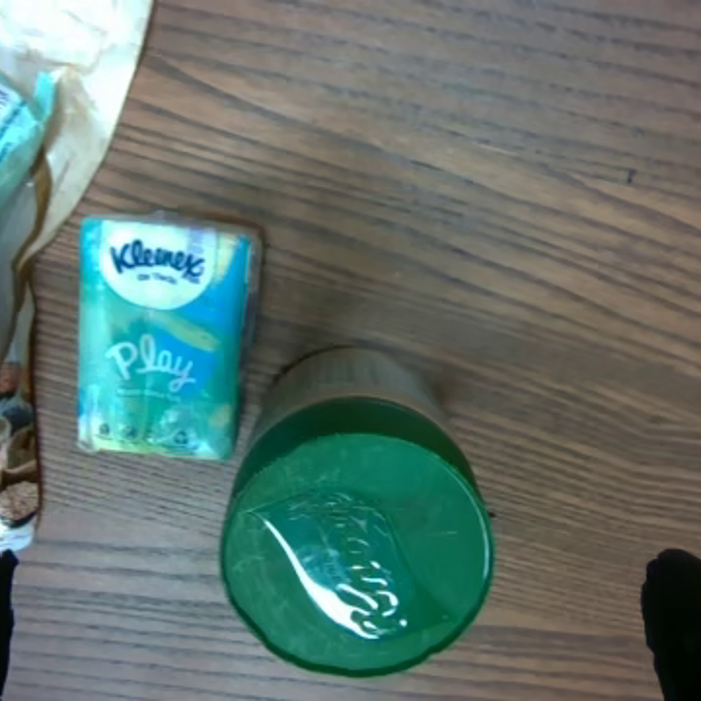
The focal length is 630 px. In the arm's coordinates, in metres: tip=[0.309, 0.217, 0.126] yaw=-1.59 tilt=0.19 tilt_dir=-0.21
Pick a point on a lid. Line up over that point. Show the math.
Lid: pixel (359, 528)
Spot straight below the gripper: (335, 451)
Error right in the image ≈ 0.005 m
Error up in the image ≈ -0.019 m
Image right, in the arm's axes = (cos(yaw), sin(yaw)) = (cos(-1.59), sin(-1.59)) = (-0.019, -1.000)
Image up, in the arm's axes = (-sin(yaw), cos(yaw)) = (1.000, -0.019)
Move = error right × image right + error up × image up = 0.005 × (-0.019, -1.000) + (-0.019) × (1.000, -0.019) = (-0.019, -0.005) m
New position = tip + move = (0.309, 0.217) + (-0.019, -0.005) = (0.290, 0.212) m
Distance to move = √((-0.019)² + (-0.005)²) = 0.01965 m
Lined up to begin with (within 0.02 m)? 0.01965 < 0.02, so yes
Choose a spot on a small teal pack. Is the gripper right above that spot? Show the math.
Small teal pack: pixel (168, 263)
Spot straight below the gripper: (335, 451)
Error right in the image ≈ -0.050 m
Error up in the image ≈ 0.035 m
Image right, in the arm's axes = (cos(yaw), sin(yaw)) = (cos(-1.59), sin(-1.59)) = (-0.019, -1.000)
Image up, in the arm's axes = (-sin(yaw), cos(yaw)) = (1.000, -0.019)
Move = error right × image right + error up × image up = -0.050 × (-0.019, -1.000) + 0.035 × (1.000, -0.019) = (0.036, 0.049) m
New position = tip + move = (0.309, 0.217) + (0.036, 0.049) = (0.345, 0.266) m
Distance to move = √(0.036² + 0.049²) = 0.061 m
Lined up (within 0.02 m)? 0.061 ≥ 0.02, so no
